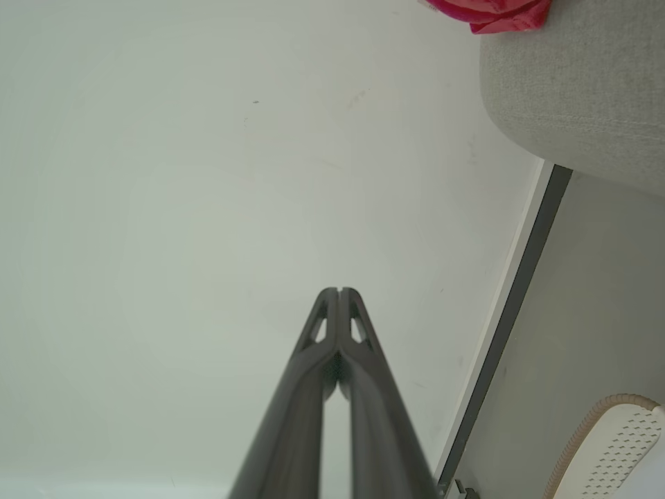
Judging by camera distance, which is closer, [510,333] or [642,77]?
[642,77]

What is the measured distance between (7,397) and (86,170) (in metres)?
0.652

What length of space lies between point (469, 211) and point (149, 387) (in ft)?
2.754

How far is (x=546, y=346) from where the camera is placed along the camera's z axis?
2.200 feet

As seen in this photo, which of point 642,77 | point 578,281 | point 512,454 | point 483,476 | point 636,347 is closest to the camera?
point 642,77

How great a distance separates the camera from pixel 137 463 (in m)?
0.905

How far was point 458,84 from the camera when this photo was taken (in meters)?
0.580

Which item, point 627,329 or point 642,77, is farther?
point 627,329

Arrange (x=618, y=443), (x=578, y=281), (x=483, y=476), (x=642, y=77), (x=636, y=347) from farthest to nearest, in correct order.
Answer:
(x=483, y=476) → (x=578, y=281) → (x=636, y=347) → (x=618, y=443) → (x=642, y=77)

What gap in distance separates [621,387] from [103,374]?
1.046m

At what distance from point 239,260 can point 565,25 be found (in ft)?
1.979

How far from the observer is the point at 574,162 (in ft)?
0.925

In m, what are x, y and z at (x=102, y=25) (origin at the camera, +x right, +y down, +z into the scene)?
(-0.349, -0.339, 0.528)

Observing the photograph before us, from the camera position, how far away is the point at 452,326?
774 millimetres

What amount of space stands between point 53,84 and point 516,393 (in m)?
1.080

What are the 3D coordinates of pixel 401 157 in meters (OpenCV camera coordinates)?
(0.123, -0.166, 0.623)

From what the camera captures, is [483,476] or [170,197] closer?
[170,197]

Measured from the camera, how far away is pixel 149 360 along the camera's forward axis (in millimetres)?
771

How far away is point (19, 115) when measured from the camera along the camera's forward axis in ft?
1.863

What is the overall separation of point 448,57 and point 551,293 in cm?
49.3

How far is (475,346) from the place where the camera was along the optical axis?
0.802m

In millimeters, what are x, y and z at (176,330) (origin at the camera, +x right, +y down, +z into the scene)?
(-348, 181, 744)

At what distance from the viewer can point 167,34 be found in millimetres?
537
